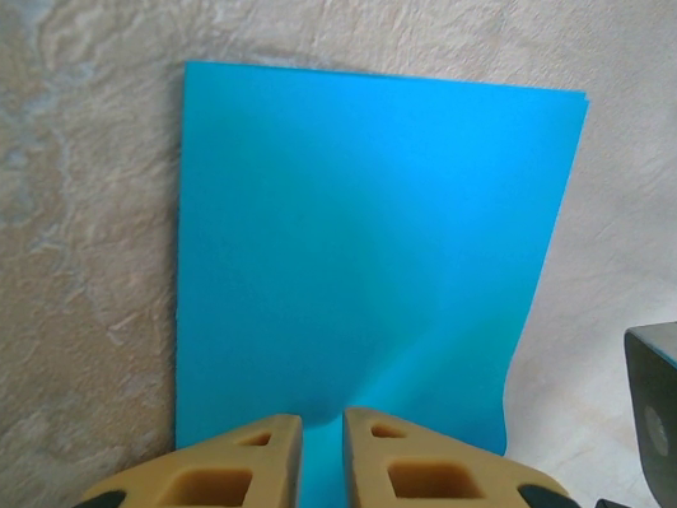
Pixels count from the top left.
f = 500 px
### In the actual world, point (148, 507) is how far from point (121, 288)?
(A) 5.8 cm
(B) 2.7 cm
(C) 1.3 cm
B

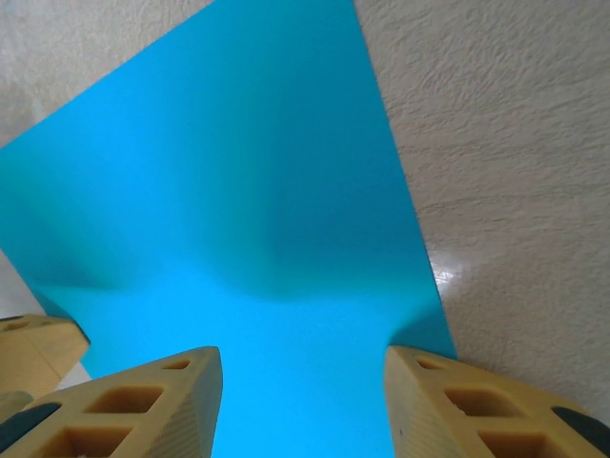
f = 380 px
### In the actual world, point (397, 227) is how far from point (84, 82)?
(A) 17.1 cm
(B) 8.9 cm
B

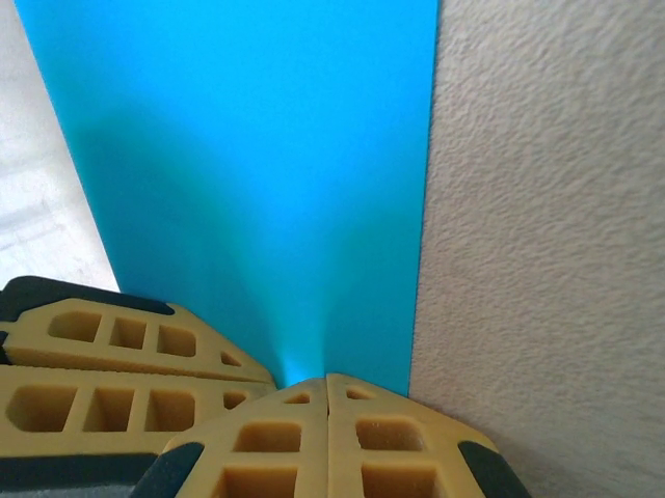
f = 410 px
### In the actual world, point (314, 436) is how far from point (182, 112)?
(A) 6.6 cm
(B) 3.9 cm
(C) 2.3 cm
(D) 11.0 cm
A

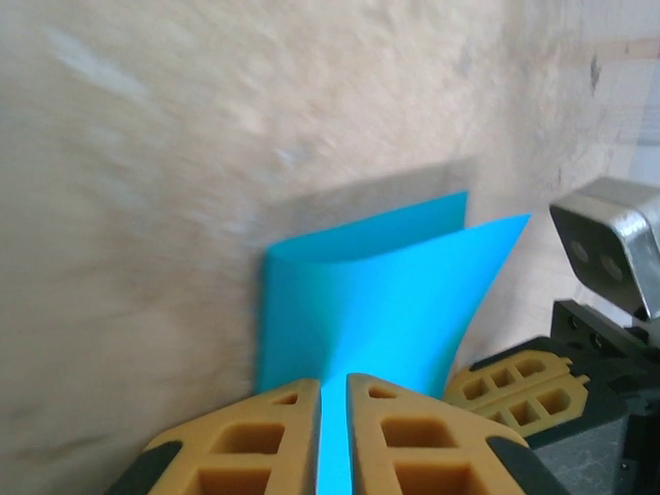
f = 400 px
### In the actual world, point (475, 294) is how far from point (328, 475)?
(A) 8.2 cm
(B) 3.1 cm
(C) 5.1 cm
A

